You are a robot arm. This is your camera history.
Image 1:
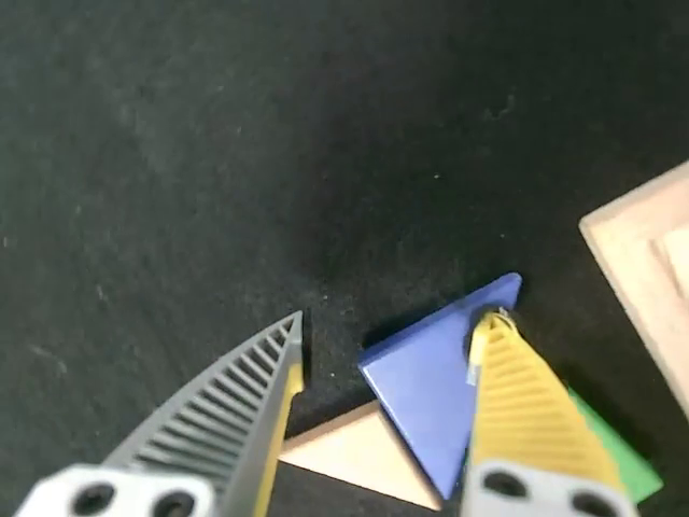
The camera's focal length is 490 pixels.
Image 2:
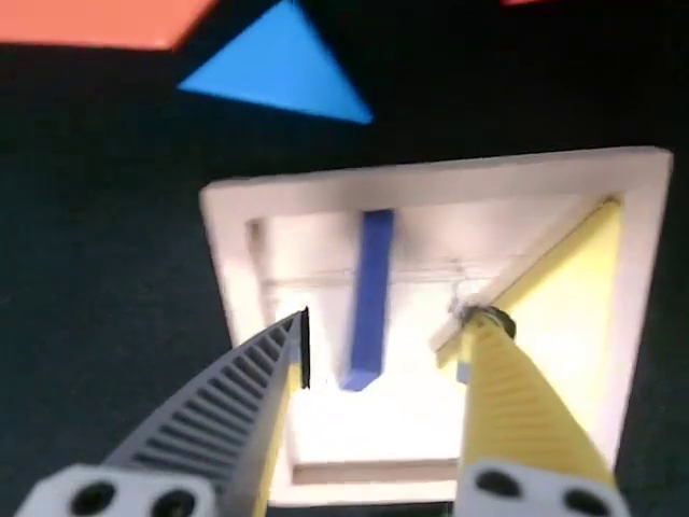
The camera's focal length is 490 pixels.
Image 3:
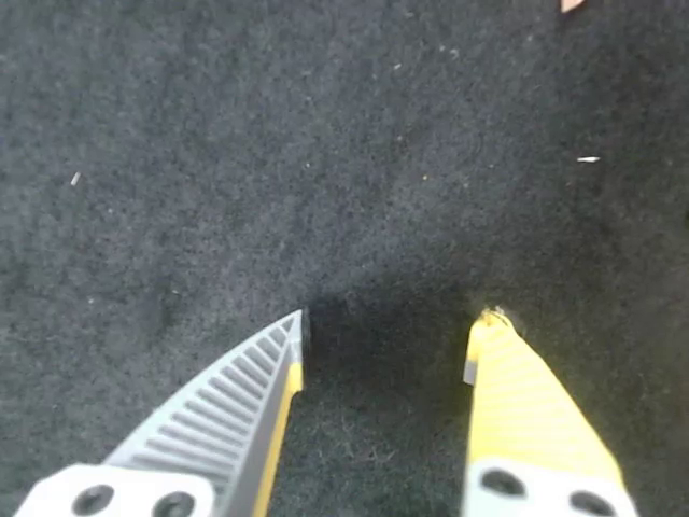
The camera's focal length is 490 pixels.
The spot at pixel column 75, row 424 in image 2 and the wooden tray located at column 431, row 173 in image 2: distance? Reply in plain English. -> roughly 14.0 centimetres
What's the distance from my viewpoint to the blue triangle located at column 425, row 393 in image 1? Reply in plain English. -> I'd say 12.2 centimetres.
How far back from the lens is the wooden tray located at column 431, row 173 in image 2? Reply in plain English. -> I'd estimate 12.1 centimetres.
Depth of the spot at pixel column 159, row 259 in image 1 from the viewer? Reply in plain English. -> Its depth is about 14.0 centimetres.
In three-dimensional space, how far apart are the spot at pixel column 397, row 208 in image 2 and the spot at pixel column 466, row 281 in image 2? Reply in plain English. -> Straight line: 3.1 centimetres.
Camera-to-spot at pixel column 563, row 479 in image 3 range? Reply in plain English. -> 7.7 centimetres, roughly.
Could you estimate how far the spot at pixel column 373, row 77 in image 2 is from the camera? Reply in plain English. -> The spot at pixel column 373, row 77 in image 2 sits about 11.4 centimetres away.
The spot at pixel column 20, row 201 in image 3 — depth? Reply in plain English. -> Estimated at 12.1 centimetres.
